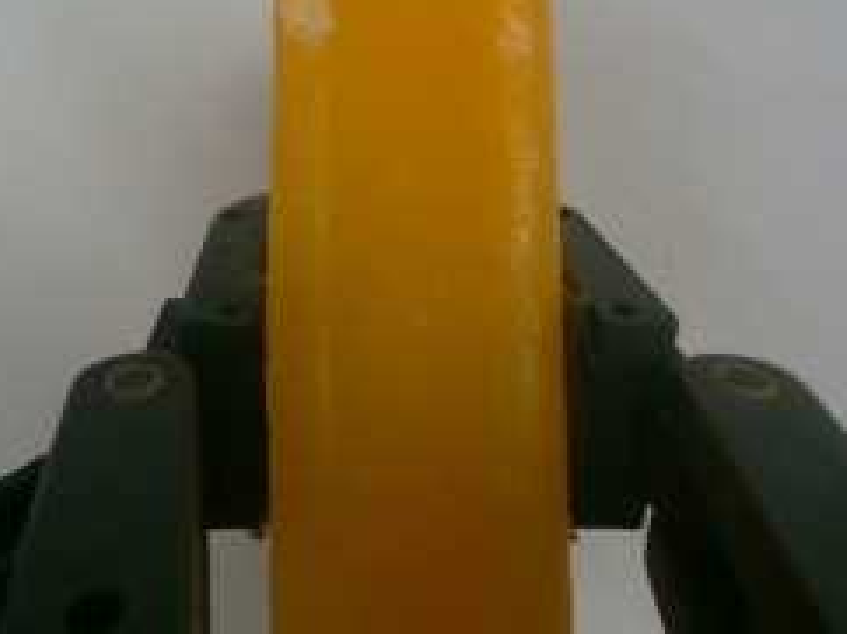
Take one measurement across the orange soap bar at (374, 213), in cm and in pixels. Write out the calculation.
True size ~ 2.9 cm
Edges: (272, 215), (555, 211)
Apparent size = sqrt((555 - 272)**2 + (215 - 211)**2) = 283 px
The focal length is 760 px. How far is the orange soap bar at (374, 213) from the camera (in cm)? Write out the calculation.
Depth = focal length * true size / apparent size = 760 * 2.9 / 283 = 7.8 cm
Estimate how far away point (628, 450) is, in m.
0.08
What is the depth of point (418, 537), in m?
0.07
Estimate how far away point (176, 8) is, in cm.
17.3
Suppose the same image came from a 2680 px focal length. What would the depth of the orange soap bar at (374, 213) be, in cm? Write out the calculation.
Depth = focal length * true size / apparent size = 2680 * 2.9 / 283 = 27.5 cm
